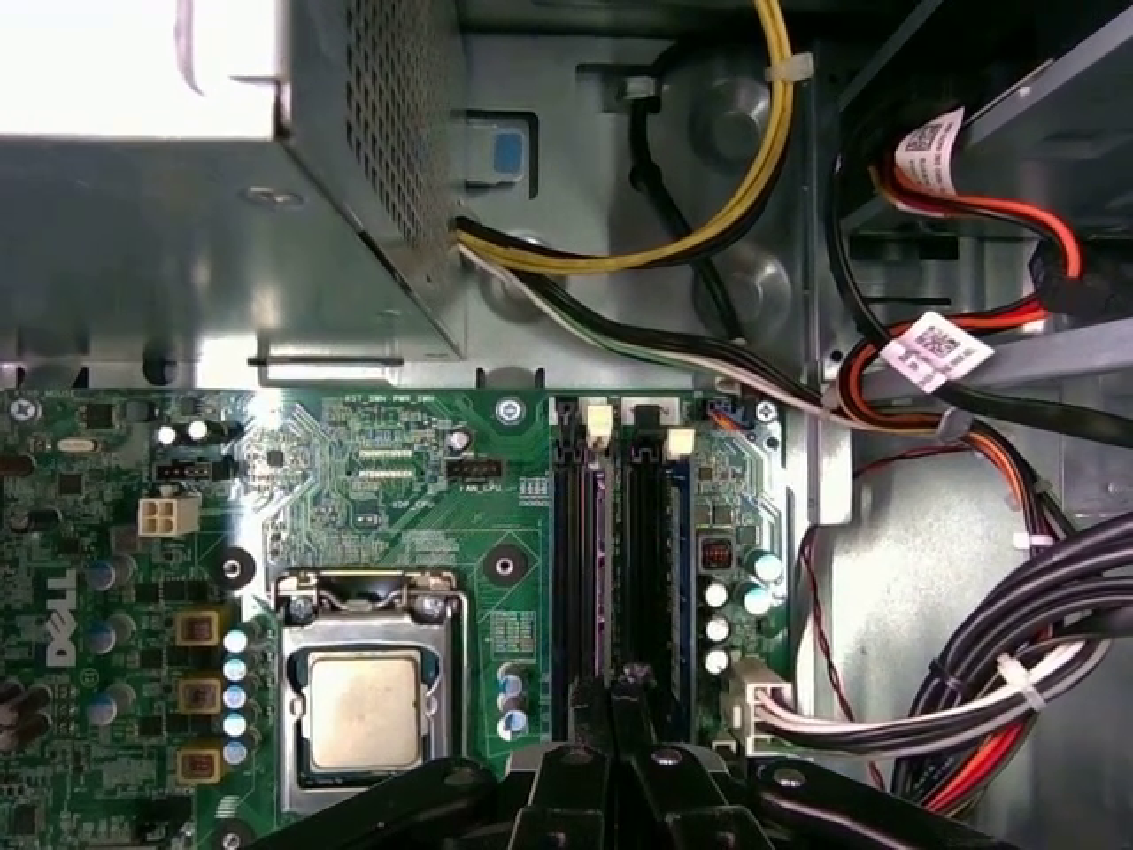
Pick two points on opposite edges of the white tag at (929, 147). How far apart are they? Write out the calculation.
Physical size ≈ 1.2 cm
Endpoints: (899, 144), (952, 150)
Size in the image = √((952 − 899)² + (150 − 144)²) = 53 px
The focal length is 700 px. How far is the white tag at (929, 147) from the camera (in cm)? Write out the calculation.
Distance from the camera = focal length × physical size ÷ size in the image = 700 × 1.2 ÷ 53 = 15.8 cm
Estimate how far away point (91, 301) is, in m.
0.12
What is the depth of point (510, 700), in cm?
19.6
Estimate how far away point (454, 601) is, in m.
0.19
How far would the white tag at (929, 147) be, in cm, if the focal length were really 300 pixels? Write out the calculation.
Distance from the camera = focal length × physical size ÷ size in the image = 300 × 1.2 ÷ 53 = 6.8 cm
